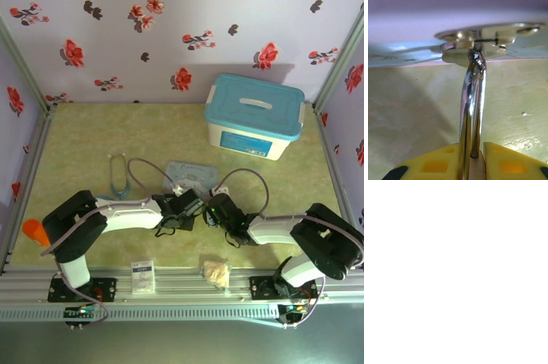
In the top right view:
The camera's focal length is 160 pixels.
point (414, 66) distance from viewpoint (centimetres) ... 9.7
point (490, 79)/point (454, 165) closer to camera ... point (454, 165)
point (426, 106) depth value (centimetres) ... 9.7
